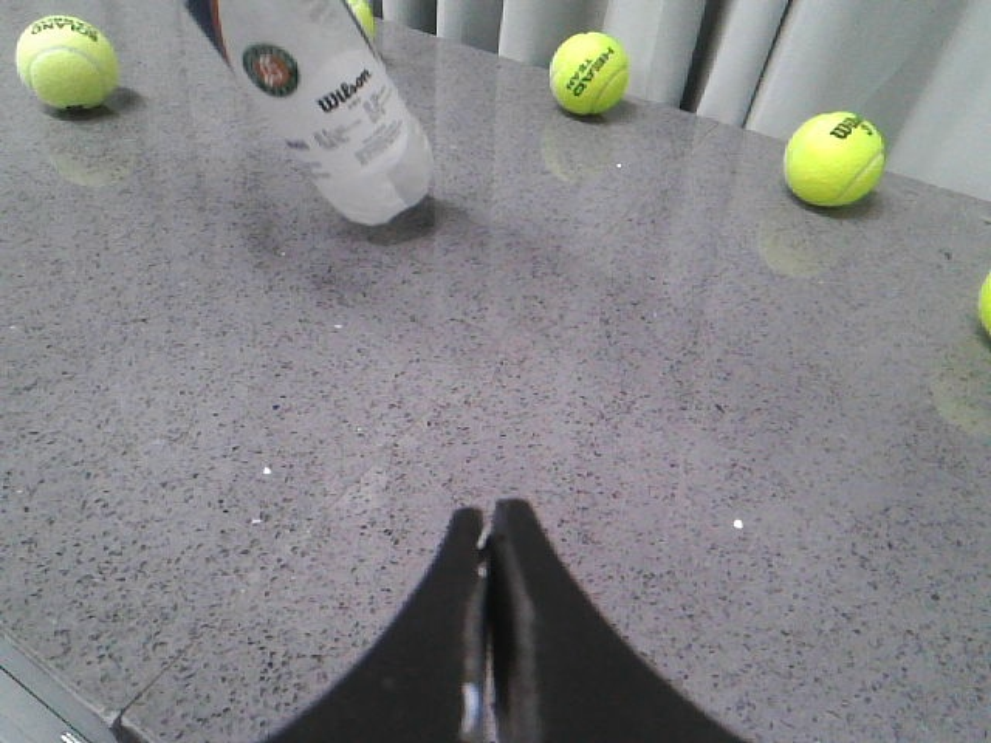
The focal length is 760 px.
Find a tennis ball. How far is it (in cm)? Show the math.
Position in the image: (67, 61)
Edges: (36, 93), (98, 32)
Apparent size = √((98 − 36)² + (93 − 32)²) = 87 px
Actual size ≈ 6.4 cm
Distance = focal length × actual size / apparent size = 760 × 6.4 / 87 = 55.9 cm
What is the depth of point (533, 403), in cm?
39.1
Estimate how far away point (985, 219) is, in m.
0.587
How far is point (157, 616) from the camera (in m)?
0.290
